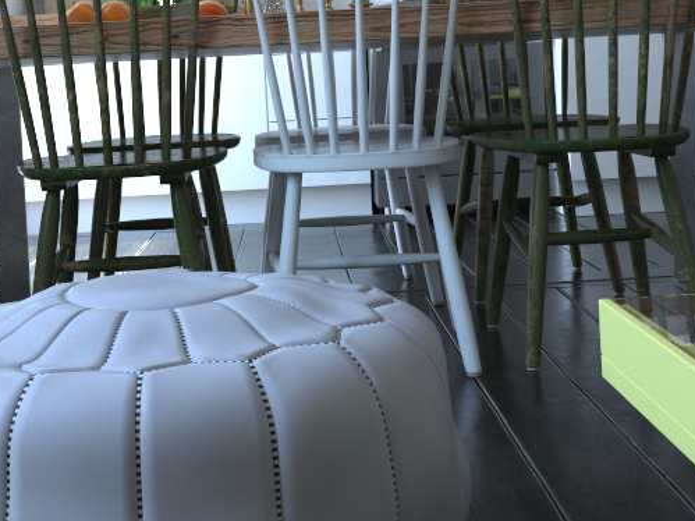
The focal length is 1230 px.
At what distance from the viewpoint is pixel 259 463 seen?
1.06 metres

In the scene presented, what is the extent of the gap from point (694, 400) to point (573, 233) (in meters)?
1.83

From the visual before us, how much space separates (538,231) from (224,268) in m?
0.93

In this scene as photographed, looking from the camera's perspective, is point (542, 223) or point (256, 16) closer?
point (256, 16)

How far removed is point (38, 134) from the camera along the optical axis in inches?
188

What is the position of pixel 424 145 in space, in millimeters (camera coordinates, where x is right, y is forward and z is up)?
(153, 2446, 229)

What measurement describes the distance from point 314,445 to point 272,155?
138cm

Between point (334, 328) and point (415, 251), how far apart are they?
2833mm

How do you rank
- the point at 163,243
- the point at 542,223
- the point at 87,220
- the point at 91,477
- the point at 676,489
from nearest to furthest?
the point at 91,477
the point at 676,489
the point at 542,223
the point at 163,243
the point at 87,220

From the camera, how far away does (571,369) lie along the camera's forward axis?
2434mm

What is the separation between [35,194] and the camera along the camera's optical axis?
4.82 m

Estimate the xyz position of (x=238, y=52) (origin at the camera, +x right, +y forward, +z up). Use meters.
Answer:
(-0.23, 2.60, 0.45)

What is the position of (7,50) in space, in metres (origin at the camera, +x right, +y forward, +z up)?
(-0.66, 2.32, 0.40)

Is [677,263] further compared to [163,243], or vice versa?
[163,243]

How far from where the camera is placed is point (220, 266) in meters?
3.07

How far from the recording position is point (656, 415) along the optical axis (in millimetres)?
901

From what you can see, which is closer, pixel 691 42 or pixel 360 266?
pixel 691 42

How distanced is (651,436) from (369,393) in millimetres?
1003

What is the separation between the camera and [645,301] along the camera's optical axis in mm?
4997

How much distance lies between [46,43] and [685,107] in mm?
1674

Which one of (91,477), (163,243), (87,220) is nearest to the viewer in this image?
(91,477)

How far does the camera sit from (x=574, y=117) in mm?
3213

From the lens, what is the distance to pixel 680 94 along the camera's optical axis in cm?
243
